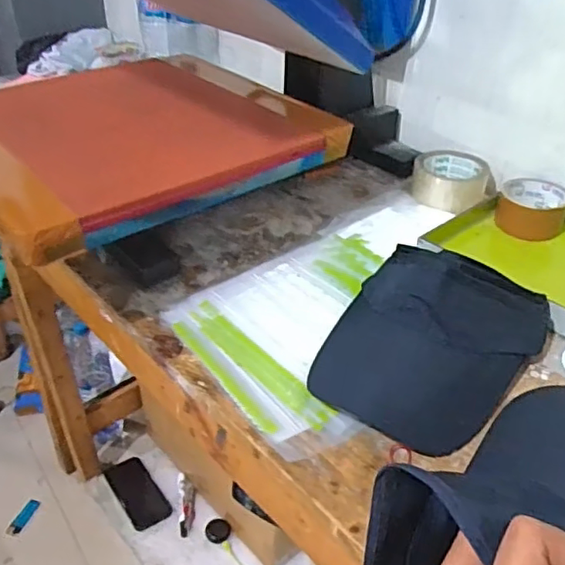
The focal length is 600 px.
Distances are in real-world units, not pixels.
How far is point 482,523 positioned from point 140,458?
112.6 cm

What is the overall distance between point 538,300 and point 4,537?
3.753ft

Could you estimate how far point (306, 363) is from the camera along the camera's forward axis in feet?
1.874

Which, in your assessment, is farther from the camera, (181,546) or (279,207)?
(181,546)

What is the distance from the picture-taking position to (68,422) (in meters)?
1.194

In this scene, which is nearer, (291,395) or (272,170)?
(291,395)

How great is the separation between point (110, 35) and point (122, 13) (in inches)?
2.33

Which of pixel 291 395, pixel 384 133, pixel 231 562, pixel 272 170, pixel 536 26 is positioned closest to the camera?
pixel 291 395

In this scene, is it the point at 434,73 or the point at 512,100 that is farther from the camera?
the point at 434,73

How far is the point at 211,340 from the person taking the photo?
0.604 metres

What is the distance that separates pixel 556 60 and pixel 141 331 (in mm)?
571

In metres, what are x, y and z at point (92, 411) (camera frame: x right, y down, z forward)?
(-0.394, 0.268, 1.252)

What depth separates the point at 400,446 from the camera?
1.644 ft

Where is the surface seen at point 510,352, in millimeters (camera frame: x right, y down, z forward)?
(211, 65, 560)

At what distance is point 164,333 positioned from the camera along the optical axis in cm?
60.8

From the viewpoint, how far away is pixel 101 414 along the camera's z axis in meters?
1.275

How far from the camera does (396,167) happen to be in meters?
0.925

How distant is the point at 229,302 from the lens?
653 mm

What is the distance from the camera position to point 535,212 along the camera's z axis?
2.479ft

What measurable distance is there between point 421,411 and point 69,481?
107.4cm

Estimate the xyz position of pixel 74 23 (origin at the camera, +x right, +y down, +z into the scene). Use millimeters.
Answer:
(-489, -609, 1422)

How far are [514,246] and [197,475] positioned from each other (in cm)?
81.2

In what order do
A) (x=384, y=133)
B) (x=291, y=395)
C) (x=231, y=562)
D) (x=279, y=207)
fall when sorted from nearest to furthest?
1. (x=291, y=395)
2. (x=279, y=207)
3. (x=384, y=133)
4. (x=231, y=562)
